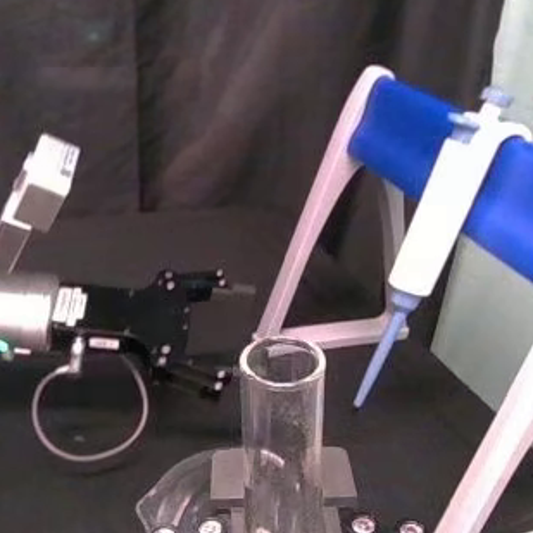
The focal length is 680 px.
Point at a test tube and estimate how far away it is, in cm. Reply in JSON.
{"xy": [282, 368], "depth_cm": 13.9}
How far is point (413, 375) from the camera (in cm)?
65.4
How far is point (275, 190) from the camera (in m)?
0.987
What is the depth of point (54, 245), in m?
0.835
